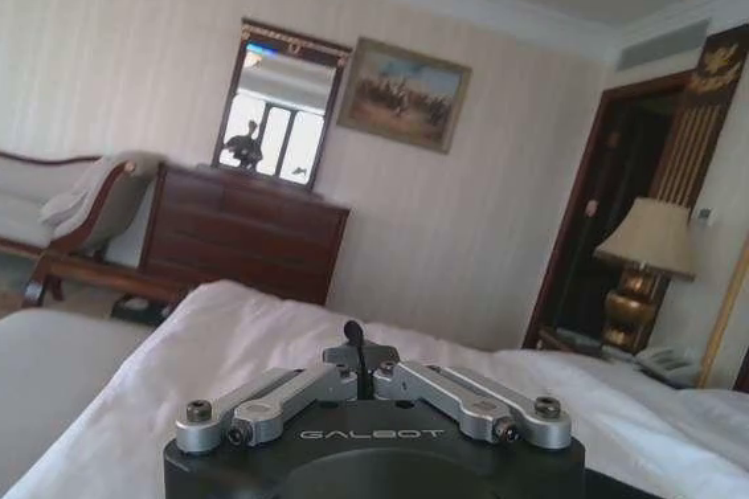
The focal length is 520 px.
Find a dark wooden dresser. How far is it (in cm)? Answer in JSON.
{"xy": [221, 223], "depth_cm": 310.6}
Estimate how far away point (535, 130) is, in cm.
364.1
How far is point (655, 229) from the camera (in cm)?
235.2
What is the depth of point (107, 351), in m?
1.39
